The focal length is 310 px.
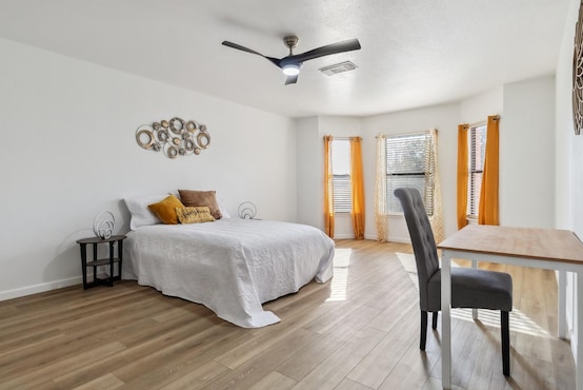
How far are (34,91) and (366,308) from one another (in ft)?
12.8

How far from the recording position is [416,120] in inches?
226

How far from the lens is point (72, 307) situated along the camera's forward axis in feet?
9.08

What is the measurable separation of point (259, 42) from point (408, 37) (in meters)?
1.39

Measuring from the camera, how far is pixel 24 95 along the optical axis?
3042 millimetres

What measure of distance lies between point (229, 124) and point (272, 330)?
11.9 ft

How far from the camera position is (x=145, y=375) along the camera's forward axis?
1764mm

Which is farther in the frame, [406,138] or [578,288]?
[406,138]

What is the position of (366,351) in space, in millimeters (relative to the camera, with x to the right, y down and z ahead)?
(490, 1019, 2028)

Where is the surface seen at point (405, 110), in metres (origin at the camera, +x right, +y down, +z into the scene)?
(2.12, -1.58, 5.78)

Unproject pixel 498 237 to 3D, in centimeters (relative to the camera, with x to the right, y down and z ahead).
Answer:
(125, 26, 190)

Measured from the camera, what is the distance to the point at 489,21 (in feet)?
8.65

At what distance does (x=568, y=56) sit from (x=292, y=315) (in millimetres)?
3178

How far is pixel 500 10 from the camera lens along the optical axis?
2466 mm

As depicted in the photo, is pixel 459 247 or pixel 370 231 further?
pixel 370 231

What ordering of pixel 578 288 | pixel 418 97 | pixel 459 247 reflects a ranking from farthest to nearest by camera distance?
pixel 418 97
pixel 459 247
pixel 578 288

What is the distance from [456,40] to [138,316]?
12.5ft

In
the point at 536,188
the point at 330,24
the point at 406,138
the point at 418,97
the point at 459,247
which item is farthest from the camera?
the point at 406,138

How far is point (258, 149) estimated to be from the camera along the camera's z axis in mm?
5657

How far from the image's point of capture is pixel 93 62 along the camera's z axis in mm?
3478

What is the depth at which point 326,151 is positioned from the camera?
20.4ft

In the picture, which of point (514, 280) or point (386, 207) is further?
point (386, 207)

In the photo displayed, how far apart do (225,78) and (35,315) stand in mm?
3161
